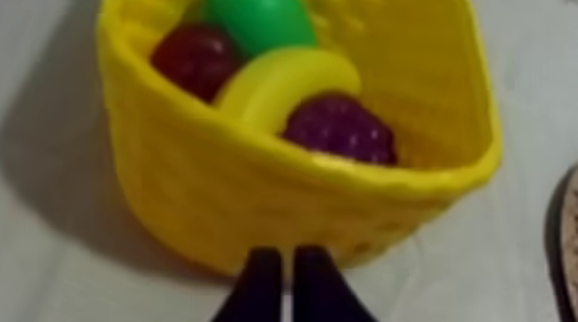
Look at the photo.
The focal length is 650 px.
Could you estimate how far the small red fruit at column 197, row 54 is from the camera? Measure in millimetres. Its depth is about 354 millimetres.
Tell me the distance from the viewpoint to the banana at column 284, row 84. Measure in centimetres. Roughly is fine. The camera is 34 centimetres from the banana at column 284, row 84.
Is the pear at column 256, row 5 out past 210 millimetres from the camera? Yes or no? Yes
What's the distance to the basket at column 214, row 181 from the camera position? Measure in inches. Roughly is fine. About 10 inches.
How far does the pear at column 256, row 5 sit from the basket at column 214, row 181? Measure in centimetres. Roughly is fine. 15 centimetres
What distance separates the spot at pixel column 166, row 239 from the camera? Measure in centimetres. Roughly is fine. Roughly 31 centimetres from the viewpoint.
